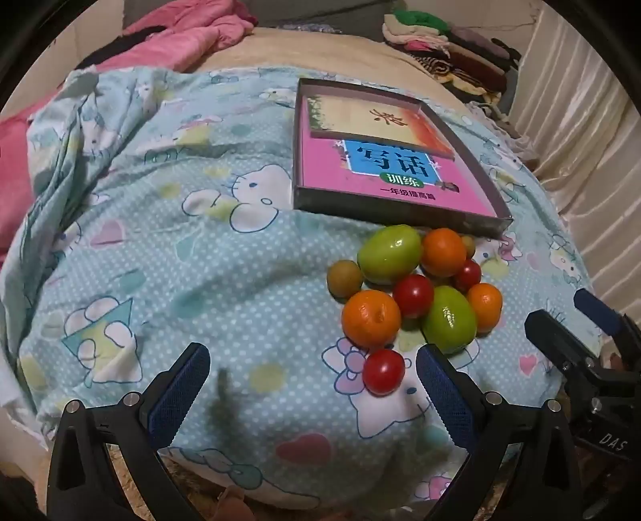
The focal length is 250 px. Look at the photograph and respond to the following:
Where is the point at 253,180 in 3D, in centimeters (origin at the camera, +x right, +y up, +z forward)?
(-5.7, 8.5, 20.9)

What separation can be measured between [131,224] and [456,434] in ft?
0.818

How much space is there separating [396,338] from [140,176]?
11.25 inches

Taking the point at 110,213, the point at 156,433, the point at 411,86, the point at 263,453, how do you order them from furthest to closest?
the point at 411,86 → the point at 110,213 → the point at 263,453 → the point at 156,433

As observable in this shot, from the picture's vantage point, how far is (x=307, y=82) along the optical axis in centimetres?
31.8

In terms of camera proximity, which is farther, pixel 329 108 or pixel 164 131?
pixel 329 108

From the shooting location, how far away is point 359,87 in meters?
0.327

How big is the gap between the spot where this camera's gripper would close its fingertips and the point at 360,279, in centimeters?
5.6

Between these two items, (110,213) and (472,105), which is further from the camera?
(472,105)

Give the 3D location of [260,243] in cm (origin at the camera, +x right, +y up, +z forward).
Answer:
(-3.6, 2.0, 15.8)

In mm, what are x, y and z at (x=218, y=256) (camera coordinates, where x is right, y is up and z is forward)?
(-62, 11, 149)

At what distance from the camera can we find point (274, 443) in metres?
0.119

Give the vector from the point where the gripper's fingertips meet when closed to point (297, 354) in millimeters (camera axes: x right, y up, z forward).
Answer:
(-11, -13, 13)

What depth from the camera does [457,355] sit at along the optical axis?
0.163 metres

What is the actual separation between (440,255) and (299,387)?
141mm

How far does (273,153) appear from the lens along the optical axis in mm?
230

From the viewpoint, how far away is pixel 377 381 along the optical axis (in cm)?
13.5

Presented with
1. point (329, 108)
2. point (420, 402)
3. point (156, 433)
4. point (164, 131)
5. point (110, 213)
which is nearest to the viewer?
point (156, 433)

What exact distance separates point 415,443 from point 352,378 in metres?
0.066

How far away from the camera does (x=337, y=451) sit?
0.121 m

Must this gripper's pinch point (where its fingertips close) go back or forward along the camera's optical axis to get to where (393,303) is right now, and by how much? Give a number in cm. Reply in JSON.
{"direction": "forward", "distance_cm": 2.3}

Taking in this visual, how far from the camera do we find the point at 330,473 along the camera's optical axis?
11.4 centimetres

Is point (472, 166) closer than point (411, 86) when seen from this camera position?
Yes

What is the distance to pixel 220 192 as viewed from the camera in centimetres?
19.0

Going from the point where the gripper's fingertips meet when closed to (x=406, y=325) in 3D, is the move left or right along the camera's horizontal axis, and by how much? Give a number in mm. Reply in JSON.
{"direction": "right", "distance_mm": 66}

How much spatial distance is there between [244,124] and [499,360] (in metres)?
0.353

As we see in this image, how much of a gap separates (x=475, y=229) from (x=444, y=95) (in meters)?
0.659
